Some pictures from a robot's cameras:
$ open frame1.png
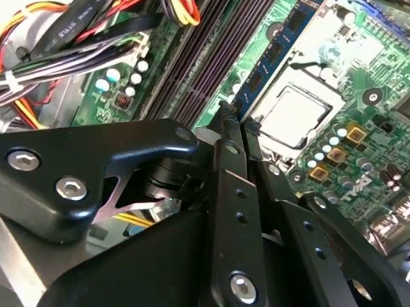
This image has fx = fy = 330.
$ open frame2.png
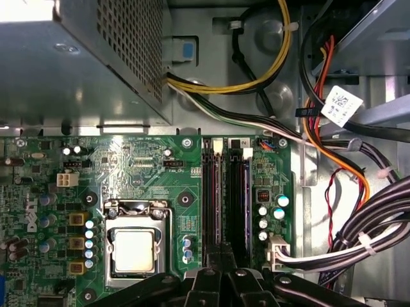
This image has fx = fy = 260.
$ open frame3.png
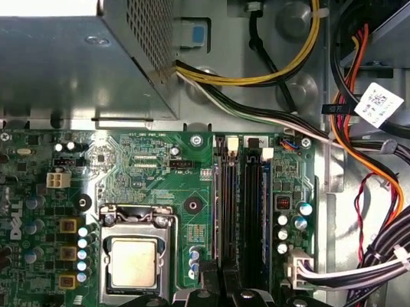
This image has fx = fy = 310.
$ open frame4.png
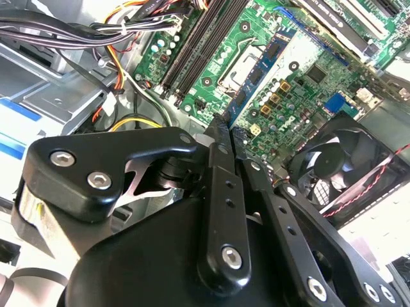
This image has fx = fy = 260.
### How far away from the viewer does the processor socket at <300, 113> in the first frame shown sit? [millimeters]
From where the picture was taken, the processor socket at <300, 113> in the first frame shown is about 204 millimeters away.

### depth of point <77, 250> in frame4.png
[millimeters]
The camera sees point <77, 250> in frame4.png at a depth of 63 millimeters.

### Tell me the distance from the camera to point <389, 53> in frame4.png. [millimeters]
Point <389, 53> in frame4.png is at a depth of 291 millimeters.

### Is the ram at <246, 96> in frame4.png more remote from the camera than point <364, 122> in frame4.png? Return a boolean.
False

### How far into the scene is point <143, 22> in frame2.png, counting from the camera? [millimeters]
The distance between the camera and point <143, 22> in frame2.png comes out to 126 millimeters.

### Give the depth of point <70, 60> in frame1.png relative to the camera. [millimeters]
The distance between the camera and point <70, 60> in frame1.png comes out to 134 millimeters.

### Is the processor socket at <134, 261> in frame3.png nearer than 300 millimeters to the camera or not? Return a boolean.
True

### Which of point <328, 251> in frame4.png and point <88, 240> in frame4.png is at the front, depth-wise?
Comparing point <328, 251> in frame4.png and point <88, 240> in frame4.png, the smaller distance from the camera belongs to point <88, 240> in frame4.png.

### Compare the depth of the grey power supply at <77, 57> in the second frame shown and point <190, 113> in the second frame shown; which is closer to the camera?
Of the grey power supply at <77, 57> in the second frame shown and point <190, 113> in the second frame shown, the shallower in depth is the grey power supply at <77, 57> in the second frame shown.

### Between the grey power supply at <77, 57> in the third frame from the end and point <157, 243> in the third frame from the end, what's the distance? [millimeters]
Point <157, 243> in the third frame from the end lies at a distance from the grey power supply at <77, 57> in the third frame from the end of about 147 millimeters.

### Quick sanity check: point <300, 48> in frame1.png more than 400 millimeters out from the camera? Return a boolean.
False

